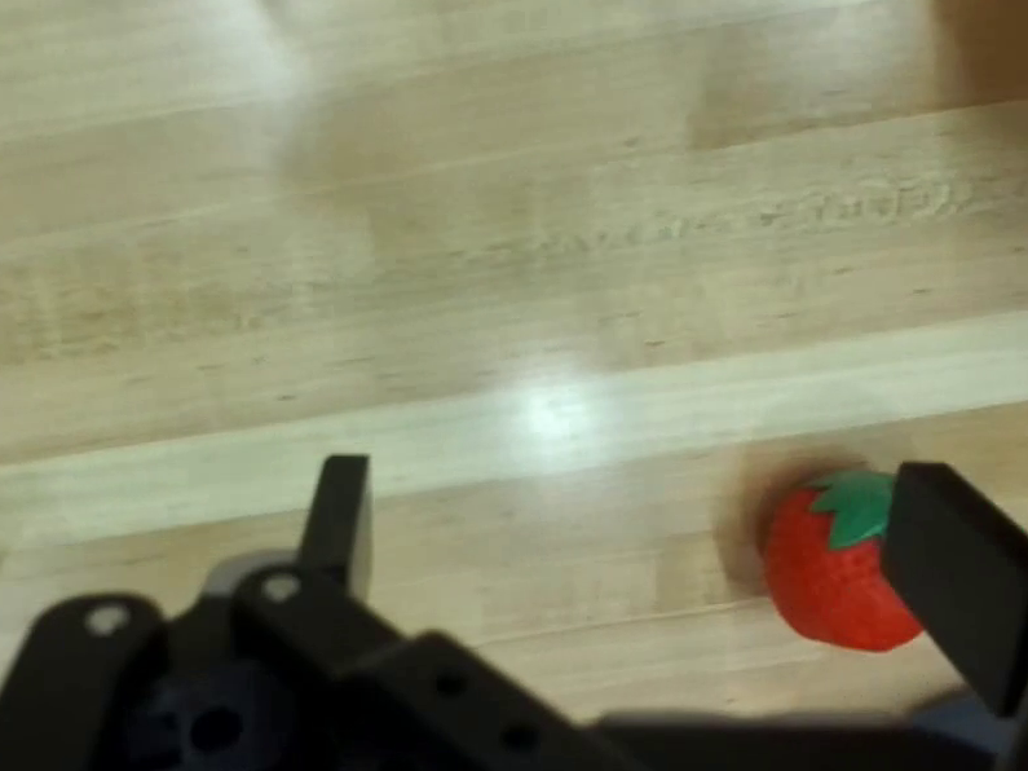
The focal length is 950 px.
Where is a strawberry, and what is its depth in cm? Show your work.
Position in the image: (839, 606)
Edges: (820, 479), (852, 647)
Size in pixels = √((852 − 820)² + (647 − 479)²) = 171 px
True size ≈ 4.0 cm
Depth = focal length × true size / size in pixels = 950 × 4.0 / 171 = 22.2 cm
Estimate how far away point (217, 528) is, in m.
0.251
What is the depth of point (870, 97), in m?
0.210
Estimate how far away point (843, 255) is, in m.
0.226
